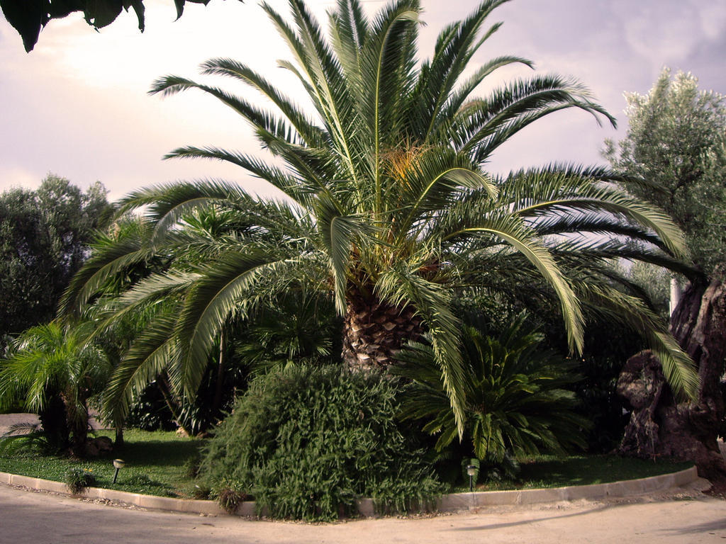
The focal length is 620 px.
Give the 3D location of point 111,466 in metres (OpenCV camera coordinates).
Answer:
(-4.00, 3.09, 9.93)

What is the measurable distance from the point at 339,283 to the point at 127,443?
7868mm

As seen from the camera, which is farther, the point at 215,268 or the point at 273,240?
the point at 273,240

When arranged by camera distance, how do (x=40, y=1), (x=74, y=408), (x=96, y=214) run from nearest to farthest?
(x=40, y=1), (x=74, y=408), (x=96, y=214)

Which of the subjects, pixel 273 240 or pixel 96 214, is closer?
pixel 273 240

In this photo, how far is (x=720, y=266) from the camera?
33.4ft

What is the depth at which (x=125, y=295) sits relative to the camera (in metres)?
9.12

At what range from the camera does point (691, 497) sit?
8461 mm

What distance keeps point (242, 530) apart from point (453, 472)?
3009 mm

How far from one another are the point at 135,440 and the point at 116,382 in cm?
553

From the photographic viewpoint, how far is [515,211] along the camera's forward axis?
28.9 feet

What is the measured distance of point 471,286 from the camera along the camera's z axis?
10.2 m

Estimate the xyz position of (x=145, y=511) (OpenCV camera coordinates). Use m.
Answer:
(-2.57, 2.84, 7.38)

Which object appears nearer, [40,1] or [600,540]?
[40,1]

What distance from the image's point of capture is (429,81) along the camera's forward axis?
1021 centimetres

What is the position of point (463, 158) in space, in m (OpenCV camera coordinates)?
(1.29, -1.46, 8.02)

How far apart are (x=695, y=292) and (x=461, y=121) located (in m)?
4.84

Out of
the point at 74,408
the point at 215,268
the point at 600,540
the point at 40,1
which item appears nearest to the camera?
the point at 40,1

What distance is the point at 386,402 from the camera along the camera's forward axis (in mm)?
8398

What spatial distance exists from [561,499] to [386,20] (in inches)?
267

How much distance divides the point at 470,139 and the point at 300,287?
12.0 feet

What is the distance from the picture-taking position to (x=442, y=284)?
9.80m

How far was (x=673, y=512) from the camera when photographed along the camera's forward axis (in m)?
7.61
